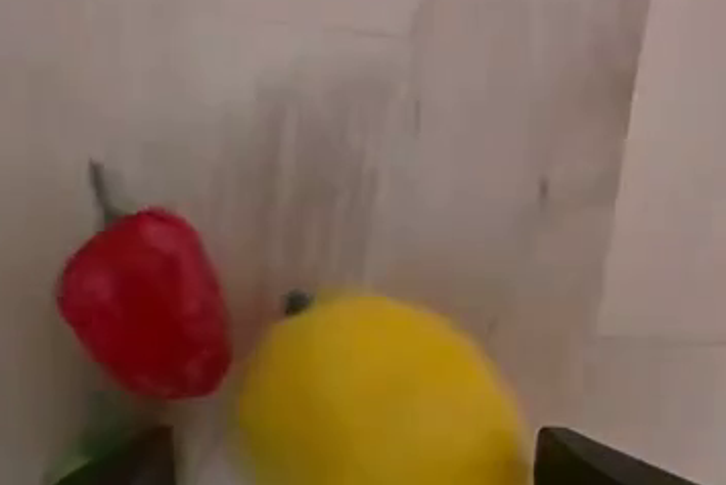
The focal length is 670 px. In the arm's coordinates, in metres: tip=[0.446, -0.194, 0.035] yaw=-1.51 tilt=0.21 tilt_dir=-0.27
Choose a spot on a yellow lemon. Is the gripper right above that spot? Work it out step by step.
Yellow lemon: pixel (389, 467)
Spot straight below the gripper: (356, 453)
Offset right in the picture: about 0.005 m
Offset up in the picture: about -0.001 m
Picture right, in the arm's axes = (cos(yaw), sin(yaw)) = (cos(-1.51), sin(-1.51)) = (0.061, -0.998)
Picture up, in the arm's axes = (-sin(yaw), cos(yaw)) = (0.998, 0.061)
Move = offset right * picture right + offset up * picture up = 0.005 * (0.061, -0.998) + (-0.001) * (0.998, 0.061) = (-0.001, -0.005) m
Goal = tip + move = (0.446, -0.194) + (-0.001, -0.005) = (0.445, -0.199) m
Distance to move = sqrt((-0.001)^2 + (-0.005)^2) = 0.005 m
Lined up (within 0.02 m)? 0.005 < 0.02, so yes
